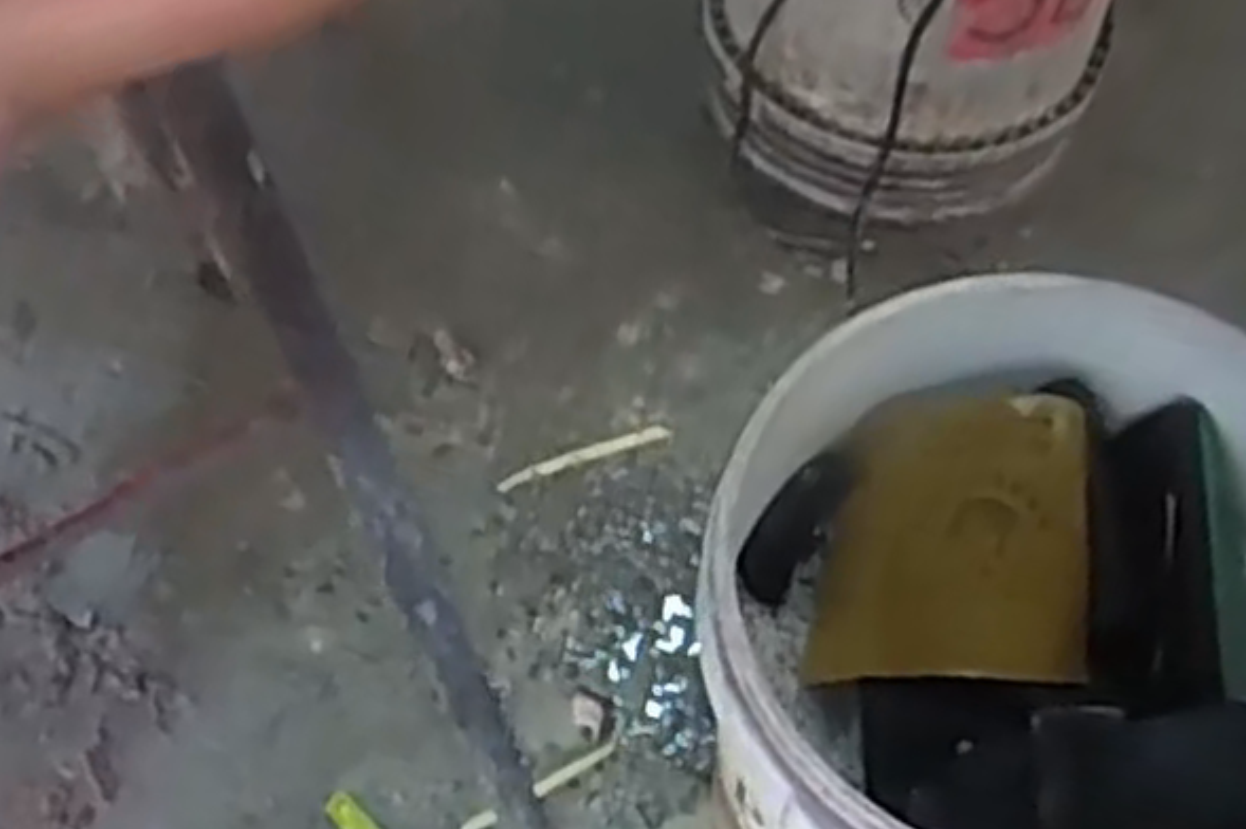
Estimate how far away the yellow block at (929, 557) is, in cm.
75.0
